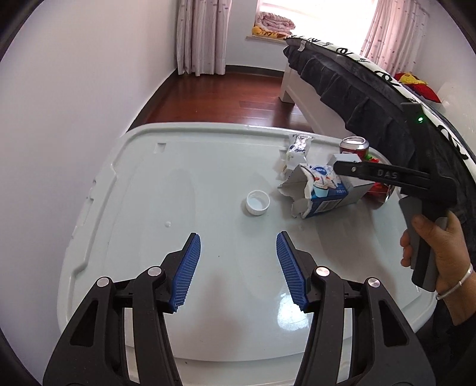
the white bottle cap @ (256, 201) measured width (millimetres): 34
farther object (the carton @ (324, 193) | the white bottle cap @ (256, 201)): white bottle cap
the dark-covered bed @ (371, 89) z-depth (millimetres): 410
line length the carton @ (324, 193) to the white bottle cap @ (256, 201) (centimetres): 9
